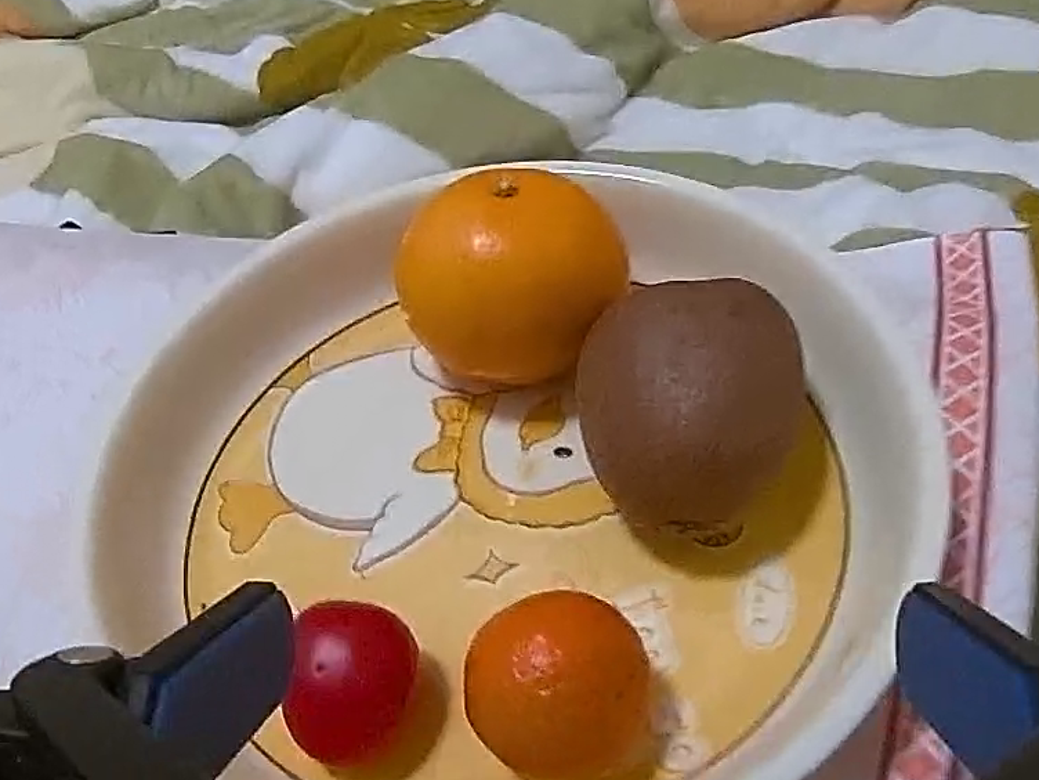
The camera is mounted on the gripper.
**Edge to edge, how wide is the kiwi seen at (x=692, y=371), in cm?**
Around 5.1cm.

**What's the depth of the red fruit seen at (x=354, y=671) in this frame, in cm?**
Around 19.4cm.

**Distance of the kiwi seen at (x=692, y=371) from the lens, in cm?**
Around 22.2cm.

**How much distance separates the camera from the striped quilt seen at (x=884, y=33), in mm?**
Around 719mm.

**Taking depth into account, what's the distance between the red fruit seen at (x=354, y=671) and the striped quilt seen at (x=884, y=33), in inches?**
Around 26.1in.

